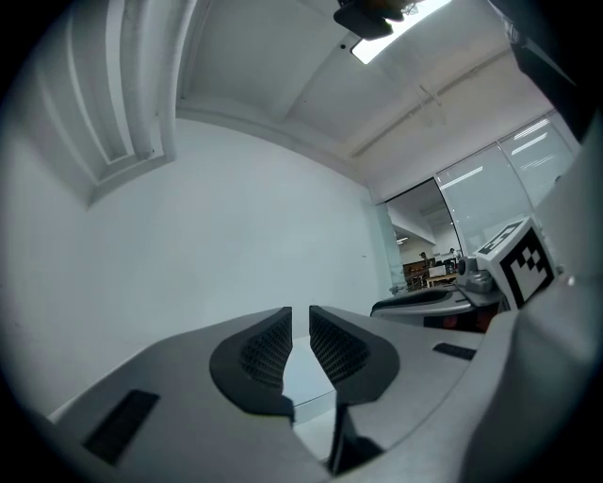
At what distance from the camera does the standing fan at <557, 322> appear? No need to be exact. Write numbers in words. Not in this picture.
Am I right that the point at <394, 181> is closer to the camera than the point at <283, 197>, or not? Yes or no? No.
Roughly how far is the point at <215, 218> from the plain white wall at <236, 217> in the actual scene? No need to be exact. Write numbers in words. Five inches.
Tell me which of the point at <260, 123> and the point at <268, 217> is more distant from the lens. The point at <260, 123>.
